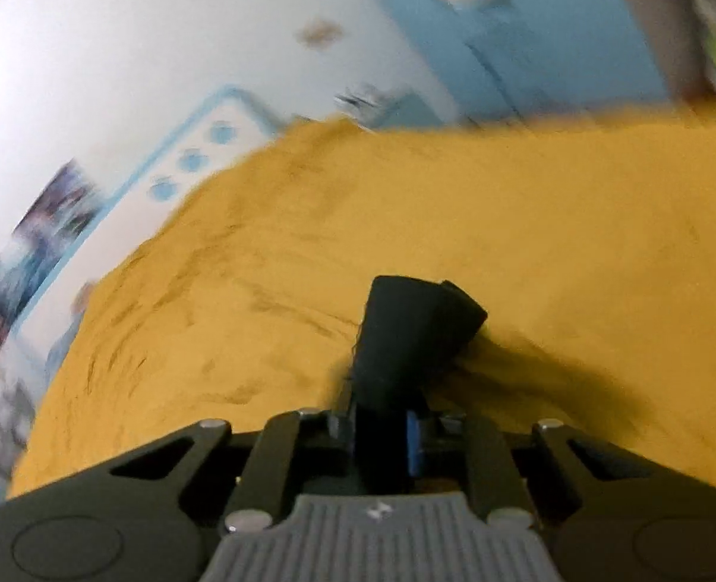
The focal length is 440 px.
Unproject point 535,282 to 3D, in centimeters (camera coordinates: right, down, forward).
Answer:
(10.5, -0.5, 24.8)

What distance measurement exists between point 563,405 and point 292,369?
0.861 ft

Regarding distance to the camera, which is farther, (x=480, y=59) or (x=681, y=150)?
(x=480, y=59)

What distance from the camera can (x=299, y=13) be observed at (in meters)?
1.69

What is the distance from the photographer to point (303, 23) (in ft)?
5.59

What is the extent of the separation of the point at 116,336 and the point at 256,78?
1.21m

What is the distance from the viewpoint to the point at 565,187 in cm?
29.1

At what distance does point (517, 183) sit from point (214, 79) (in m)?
1.72

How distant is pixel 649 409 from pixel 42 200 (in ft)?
6.96

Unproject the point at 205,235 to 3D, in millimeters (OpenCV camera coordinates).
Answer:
(-450, -163, 1245)

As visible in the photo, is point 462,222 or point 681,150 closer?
point 681,150

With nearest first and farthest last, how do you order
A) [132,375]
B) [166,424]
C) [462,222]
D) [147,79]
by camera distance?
[462,222], [166,424], [132,375], [147,79]

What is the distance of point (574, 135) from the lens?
1.087 feet

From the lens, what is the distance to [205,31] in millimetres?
1589

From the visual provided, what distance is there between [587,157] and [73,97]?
6.526 feet

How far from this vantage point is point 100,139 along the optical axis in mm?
1585

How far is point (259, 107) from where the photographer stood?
69.34 inches

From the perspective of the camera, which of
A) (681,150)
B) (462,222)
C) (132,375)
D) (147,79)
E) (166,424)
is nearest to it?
(681,150)

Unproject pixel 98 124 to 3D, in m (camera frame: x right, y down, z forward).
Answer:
(-1.125, -0.703, 1.563)

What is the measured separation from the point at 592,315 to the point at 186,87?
1.89m

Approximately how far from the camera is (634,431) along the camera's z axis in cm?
13.8

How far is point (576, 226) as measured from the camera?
0.26 meters
